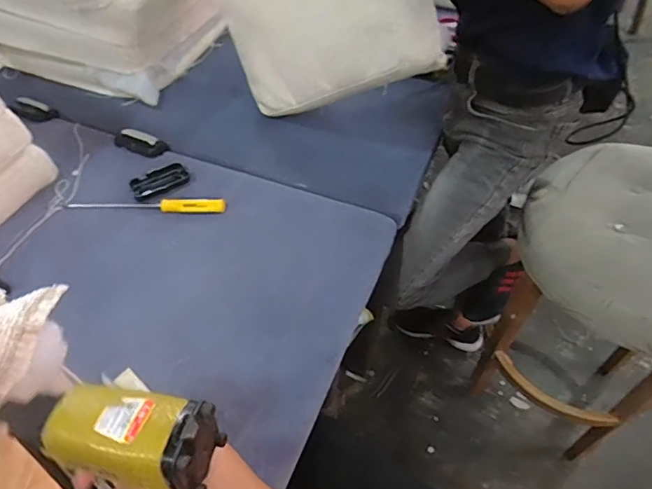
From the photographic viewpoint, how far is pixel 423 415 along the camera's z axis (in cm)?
150.4

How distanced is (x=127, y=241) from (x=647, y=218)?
38.59 inches

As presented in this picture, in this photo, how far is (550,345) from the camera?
1663mm

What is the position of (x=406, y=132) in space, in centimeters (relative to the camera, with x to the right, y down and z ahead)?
(16.6, -23.3, 102.8)

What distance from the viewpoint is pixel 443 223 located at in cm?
93.7

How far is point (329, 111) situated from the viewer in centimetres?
101.8

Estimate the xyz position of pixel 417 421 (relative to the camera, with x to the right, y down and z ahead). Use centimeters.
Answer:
(27.2, 53.2, 149.0)

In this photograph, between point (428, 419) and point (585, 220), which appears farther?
point (428, 419)

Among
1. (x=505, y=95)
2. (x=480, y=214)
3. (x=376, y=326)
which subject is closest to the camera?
(x=505, y=95)

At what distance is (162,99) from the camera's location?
1134mm

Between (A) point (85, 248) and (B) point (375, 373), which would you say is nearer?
(A) point (85, 248)

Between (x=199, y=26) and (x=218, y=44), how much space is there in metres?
0.087

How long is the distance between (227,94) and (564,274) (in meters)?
0.794

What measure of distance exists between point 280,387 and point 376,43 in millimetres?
529

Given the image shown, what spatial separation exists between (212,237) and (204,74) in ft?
1.741

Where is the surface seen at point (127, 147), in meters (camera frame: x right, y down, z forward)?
(-0.421, -0.205, 1.012)

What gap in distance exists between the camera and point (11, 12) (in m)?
1.066

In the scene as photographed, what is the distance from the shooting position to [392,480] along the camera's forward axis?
1.387 metres

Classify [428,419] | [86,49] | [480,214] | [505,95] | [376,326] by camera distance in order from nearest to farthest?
[505,95] < [480,214] < [86,49] < [428,419] < [376,326]

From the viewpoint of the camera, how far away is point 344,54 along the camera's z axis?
799mm

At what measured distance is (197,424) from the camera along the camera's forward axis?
0.266 m

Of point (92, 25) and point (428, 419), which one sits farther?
point (428, 419)

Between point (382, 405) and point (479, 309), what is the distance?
0.441 metres
